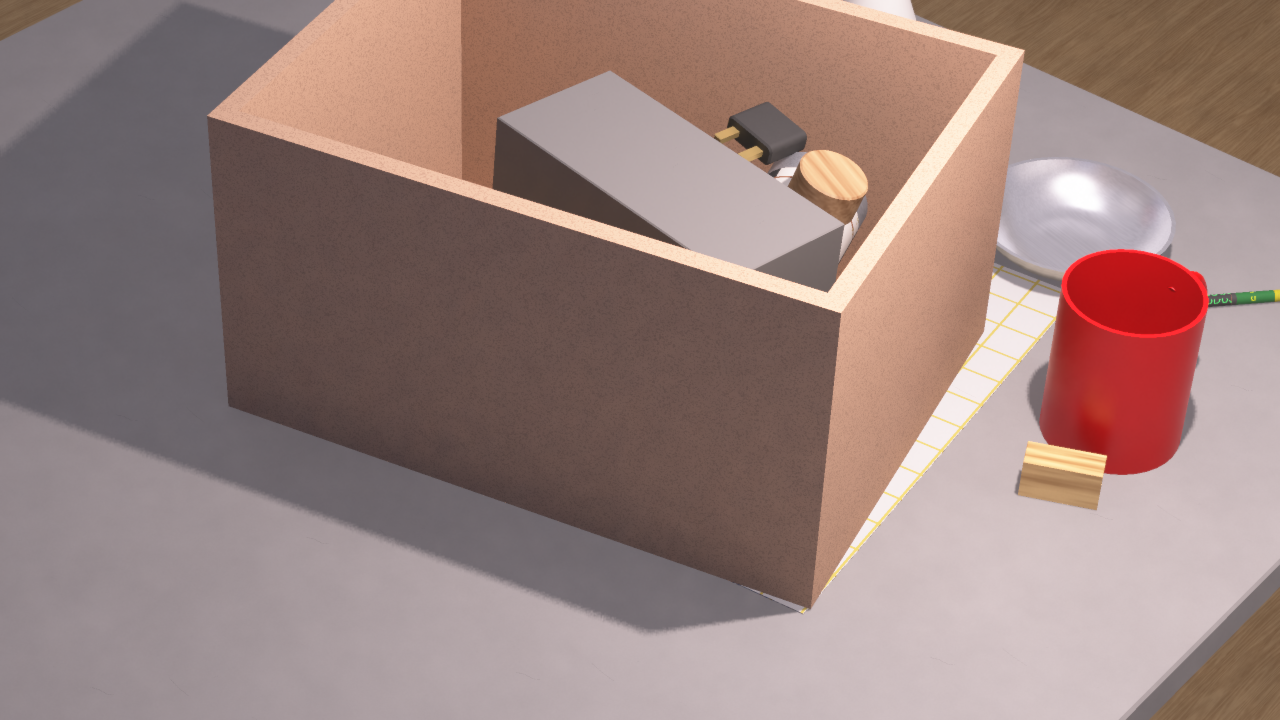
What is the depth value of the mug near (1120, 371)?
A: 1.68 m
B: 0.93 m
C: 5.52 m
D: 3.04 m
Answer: A
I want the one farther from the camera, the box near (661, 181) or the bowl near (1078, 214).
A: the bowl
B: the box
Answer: A
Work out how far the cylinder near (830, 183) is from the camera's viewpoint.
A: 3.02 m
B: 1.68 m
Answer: B
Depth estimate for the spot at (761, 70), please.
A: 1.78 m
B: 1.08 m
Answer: A
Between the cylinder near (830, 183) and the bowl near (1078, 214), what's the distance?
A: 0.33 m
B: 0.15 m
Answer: A
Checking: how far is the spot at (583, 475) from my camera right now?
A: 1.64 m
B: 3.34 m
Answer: A
